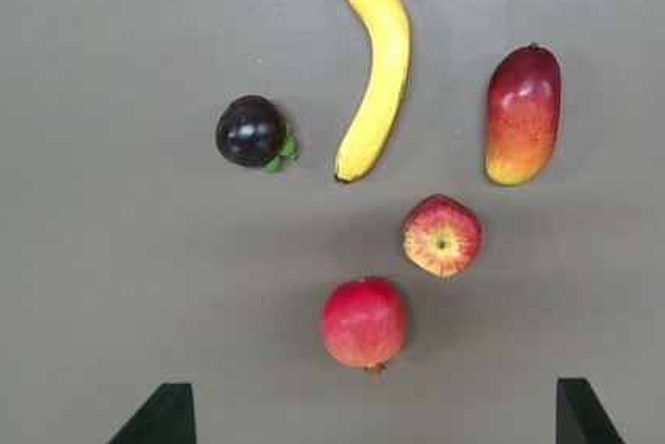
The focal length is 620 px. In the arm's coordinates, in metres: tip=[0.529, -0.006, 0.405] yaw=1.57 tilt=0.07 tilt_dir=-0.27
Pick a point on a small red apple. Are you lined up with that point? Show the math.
Small red apple: pixel (442, 233)
Going straight down, the gripper lands at: (415, 160)
Gap right in the image ≈ 0.023 m
Gap up in the image ≈ -0.053 m
Image right, in the arm's axes = (cos(yaw), sin(yaw)) = (cos(1.57), sin(1.57)) = (0.001, 1.000)
Image up, in the arm's axes = (-sin(yaw), cos(yaw)) = (-1.000, 0.001)
Move = gap right × image right + gap up × image up = 0.023 × (0.001, 1.000) + (-0.053) × (-1.000, 0.001) = (0.053, 0.023) m
Target = tip + move = (0.529, -0.006) + (0.053, 0.023) = (0.582, 0.017) m
Length of the move = √(0.053² + 0.023²) = 0.058 m
Lined up (within 0.02 m)? 0.058 ≥ 0.02, so no
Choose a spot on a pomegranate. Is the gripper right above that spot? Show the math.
Pomegranate: pixel (361, 314)
Going straight down, the gripper lands at: (415, 160)
Gap right in the image ≈ -0.048 m
Gap up in the image ≈ -0.126 m
Image right, in the arm's axes = (cos(yaw), sin(yaw)) = (cos(1.57), sin(1.57)) = (0.001, 1.000)
Image up, in the arm's axes = (-sin(yaw), cos(yaw)) = (-1.000, 0.001)
Move = gap right × image right + gap up × image up = -0.048 × (0.001, 1.000) + (-0.126) × (-1.000, 0.001) = (0.126, -0.048) m
Target = tip + move = (0.529, -0.006) + (0.126, -0.048) = (0.655, -0.054) m
Length of the move = √(0.126² + (-0.048)²) = 0.135 m
Lined up (within 0.02 m)? 0.135 ≥ 0.02, so no
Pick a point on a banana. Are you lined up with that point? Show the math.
Banana: pixel (379, 8)
Going straight down, the gripper lands at: (415, 160)
Gap right in the image ≈ -0.027 m
Gap up in the image ≈ 0.136 m
Image right, in the arm's axes = (cos(yaw), sin(yaw)) = (cos(1.57), sin(1.57)) = (0.001, 1.000)
Image up, in the arm's axes = (-sin(yaw), cos(yaw)) = (-1.000, 0.001)
Move = gap right × image right + gap up × image up = -0.027 × (0.001, 1.000) + 0.136 × (-1.000, 0.001) = (-0.136, -0.027) m
Target = tip + move = (0.529, -0.006) + (-0.136, -0.027) = (0.393, -0.033) m
Length of the move = √((-0.136)² + (-0.027)²) = 0.139 m
Lined up (within 0.02 m)? 0.139 ≥ 0.02, so no
